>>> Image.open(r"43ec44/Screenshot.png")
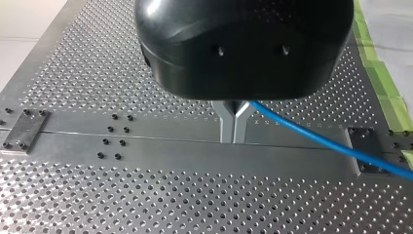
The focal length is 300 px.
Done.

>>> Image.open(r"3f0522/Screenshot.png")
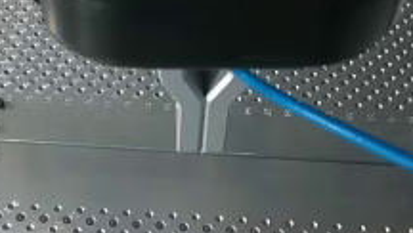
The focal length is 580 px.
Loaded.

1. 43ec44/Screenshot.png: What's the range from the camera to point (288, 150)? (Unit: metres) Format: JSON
{"answer_m": 0.534}
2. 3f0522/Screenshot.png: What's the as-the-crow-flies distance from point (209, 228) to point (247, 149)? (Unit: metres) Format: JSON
{"answer_m": 0.091}
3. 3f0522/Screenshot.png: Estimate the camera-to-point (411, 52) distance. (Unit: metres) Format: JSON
{"answer_m": 0.653}
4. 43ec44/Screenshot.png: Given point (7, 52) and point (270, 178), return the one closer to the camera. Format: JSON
{"answer": "point (270, 178)"}
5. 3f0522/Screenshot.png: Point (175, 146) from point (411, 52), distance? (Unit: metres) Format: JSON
{"answer_m": 0.290}
